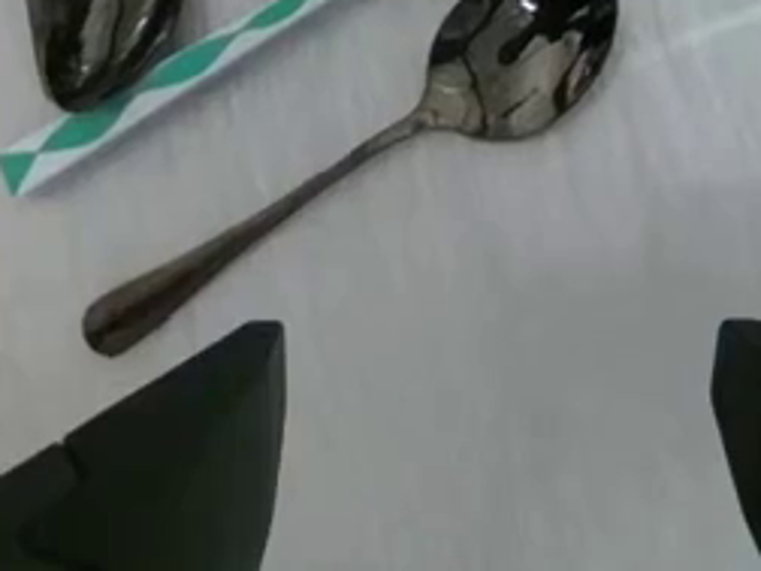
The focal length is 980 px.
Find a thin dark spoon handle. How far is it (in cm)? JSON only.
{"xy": [128, 315], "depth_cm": 27.6}
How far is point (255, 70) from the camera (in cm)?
27.1
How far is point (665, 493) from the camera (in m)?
0.236
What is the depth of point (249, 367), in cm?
9.1
